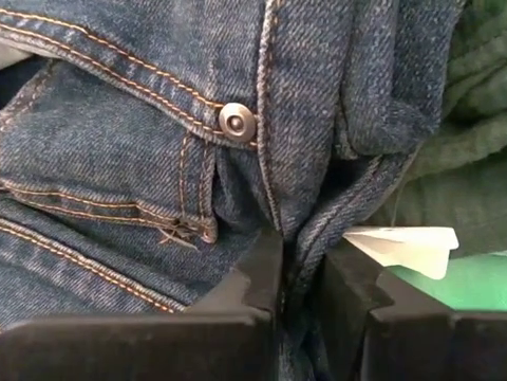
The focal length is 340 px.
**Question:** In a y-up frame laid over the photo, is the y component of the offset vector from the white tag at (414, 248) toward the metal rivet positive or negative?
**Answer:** Positive

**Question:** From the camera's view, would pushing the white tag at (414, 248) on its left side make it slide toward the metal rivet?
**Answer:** No

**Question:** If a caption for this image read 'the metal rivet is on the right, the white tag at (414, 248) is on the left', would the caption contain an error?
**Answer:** Yes

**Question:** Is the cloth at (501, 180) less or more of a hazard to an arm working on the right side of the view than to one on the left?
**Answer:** More

